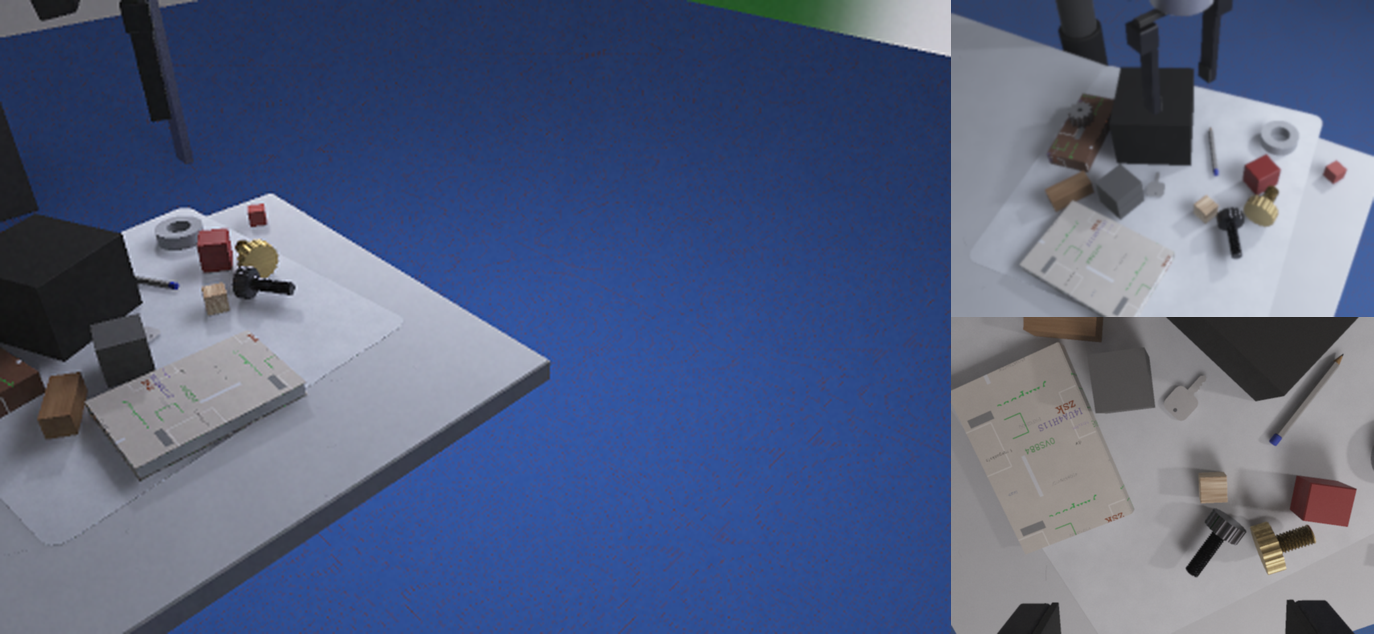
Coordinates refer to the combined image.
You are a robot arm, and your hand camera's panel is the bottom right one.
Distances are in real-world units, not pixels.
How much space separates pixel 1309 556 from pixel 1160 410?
21.5cm

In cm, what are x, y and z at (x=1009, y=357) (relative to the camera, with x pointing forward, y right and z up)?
(33.9, -15.0, 11.7)

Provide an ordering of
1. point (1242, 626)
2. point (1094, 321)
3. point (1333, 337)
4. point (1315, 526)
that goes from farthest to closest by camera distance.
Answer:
1. point (1242, 626)
2. point (1315, 526)
3. point (1094, 321)
4. point (1333, 337)

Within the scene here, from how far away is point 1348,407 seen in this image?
1.085 feet

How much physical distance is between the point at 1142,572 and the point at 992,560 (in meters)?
0.17

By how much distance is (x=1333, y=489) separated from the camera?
30.5 centimetres

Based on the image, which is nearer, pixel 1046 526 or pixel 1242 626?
pixel 1046 526

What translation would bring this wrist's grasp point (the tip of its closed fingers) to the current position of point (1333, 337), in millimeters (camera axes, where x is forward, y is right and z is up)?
(135, 112, 137)

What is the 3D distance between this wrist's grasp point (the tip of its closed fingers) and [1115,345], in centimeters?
29.2

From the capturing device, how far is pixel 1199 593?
37.2cm

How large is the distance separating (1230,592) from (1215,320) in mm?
270

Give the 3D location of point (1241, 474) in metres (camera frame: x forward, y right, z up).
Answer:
(0.347, 0.079, 0.001)

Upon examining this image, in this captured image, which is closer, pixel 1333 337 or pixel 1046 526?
pixel 1333 337

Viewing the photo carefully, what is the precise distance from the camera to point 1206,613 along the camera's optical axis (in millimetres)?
375

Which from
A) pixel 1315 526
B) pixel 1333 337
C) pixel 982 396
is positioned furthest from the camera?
pixel 1315 526

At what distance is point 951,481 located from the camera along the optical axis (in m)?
0.36

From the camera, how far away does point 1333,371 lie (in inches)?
12.53

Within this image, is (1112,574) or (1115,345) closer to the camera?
(1115,345)

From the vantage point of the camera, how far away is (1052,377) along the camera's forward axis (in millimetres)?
324

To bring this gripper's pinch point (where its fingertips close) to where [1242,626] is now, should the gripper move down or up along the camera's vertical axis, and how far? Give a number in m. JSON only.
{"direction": "down", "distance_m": 0.120}

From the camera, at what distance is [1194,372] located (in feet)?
1.09

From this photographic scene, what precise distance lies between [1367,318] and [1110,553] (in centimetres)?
33.7

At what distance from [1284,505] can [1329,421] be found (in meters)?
0.09

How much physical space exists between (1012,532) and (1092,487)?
0.361 ft

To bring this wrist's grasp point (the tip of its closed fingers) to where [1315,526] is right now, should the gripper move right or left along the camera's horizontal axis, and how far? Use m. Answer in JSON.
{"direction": "right", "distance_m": 0.154}

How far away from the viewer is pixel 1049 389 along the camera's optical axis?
1.070ft

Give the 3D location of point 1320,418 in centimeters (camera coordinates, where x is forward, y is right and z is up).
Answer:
(33.4, 15.3, 5.5)
